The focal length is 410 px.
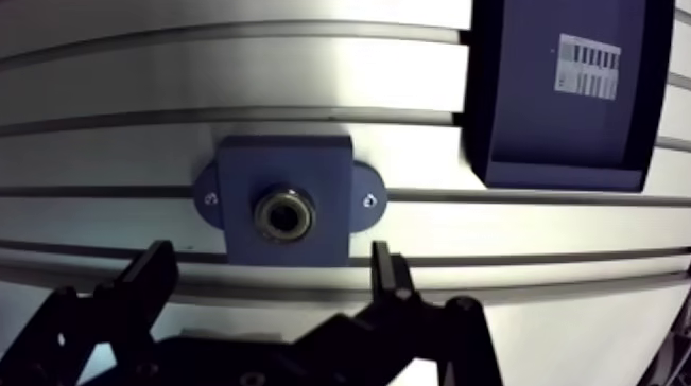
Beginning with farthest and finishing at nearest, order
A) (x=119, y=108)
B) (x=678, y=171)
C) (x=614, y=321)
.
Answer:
(x=614, y=321)
(x=678, y=171)
(x=119, y=108)

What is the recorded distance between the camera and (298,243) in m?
0.236

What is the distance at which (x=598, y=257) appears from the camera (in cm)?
28.3

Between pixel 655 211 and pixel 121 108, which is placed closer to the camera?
pixel 121 108

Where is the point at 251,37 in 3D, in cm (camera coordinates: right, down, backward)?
(-5.3, -8.8, -21.3)

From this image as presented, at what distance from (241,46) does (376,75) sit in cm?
7.8

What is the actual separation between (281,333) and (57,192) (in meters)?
0.202

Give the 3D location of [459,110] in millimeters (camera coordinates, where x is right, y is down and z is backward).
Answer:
(67, -49, -232)

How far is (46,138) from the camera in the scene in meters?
0.228

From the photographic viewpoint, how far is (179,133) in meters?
0.233

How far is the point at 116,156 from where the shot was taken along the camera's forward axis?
0.776 ft

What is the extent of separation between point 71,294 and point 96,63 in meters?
0.163

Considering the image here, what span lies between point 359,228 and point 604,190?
0.532 feet

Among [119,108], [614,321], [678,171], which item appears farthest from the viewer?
[614,321]

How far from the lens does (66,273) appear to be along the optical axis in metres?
0.273

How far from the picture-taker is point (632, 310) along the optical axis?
0.289 m

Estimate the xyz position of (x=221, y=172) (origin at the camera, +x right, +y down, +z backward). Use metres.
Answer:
(-0.069, -0.012, -0.218)

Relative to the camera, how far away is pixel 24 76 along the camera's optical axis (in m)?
0.209

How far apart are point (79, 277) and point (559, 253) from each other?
38.3 cm

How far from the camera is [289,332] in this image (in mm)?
286

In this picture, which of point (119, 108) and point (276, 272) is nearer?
point (119, 108)

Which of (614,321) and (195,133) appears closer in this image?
(195,133)

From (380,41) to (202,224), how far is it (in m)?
0.161
